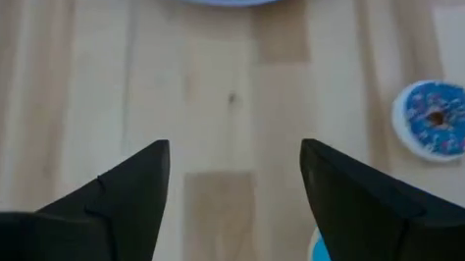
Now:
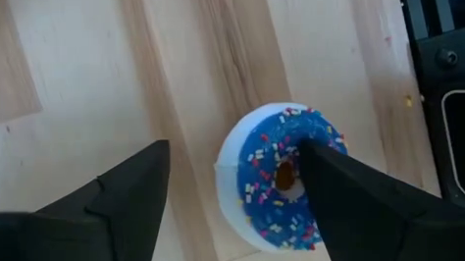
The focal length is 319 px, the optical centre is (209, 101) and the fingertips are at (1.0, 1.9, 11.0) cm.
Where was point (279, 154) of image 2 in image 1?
[432, 106]
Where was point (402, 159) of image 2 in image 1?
out of view
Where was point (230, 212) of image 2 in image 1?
[398, 127]
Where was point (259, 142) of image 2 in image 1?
[419, 98]
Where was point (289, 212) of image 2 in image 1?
[441, 135]
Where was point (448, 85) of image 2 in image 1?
out of view
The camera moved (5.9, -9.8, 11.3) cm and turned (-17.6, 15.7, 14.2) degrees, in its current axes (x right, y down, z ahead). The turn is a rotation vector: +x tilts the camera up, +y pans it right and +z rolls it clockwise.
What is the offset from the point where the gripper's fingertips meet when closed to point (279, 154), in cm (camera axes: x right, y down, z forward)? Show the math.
Same point in image 1: (432, 106)
Lens distortion: small
With the camera's turn undone = (432, 106) rotated by (17.6, -15.7, -14.2) degrees = (314, -30)
Shift in y = -30 - 154 = -184 px
Pixels from centre = -30 - 101 = -131 px
Depth = (focal length × move down - pixels from centre × move ahead) / shift = (319 × (-9.8) - (-131) × 11.3) / (-184) = (-3126.2 - (-1480.3)) / (-184) = -1645.9 / (-184) = 8.9 cm
Right of the camera = (x - centre x) × depth / focal length = (279 - 209) × 8.9 / 319 = 2.0 cm
Down from the camera = (y - centre y) × depth / focal length = (154 - 101) × 8.9 / 319 = 1.5 cm
From the fingertips = (right, down, depth) - fingertips = (2.0, 1.5, 8.9) - (1.0, 1.9, 11.0) = (1.0, -0.4, -2.1) cm
Would the fingertips close on that exact spot? maybe
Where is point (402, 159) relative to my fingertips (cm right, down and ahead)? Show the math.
Same point in image 1: out of view, so can't triangulate
Depth ≈ 12.1 cm
Right of the camera = (x - centre x) × depth / focal length = (402 - 209) × 12.1 / 319 = 7.3 cm
Down from the camera = (y - centre y) × depth / focal length = (159 - 101) × 12.1 / 319 = 2.2 cm
From the fingertips = (right, down, depth) - fingertips = (7.3, 2.2, 12.1) - (1.0, 1.9, 11.0) = (6.3, 0.3, 1.1) cm
Would the fingertips close on that exact spot? no
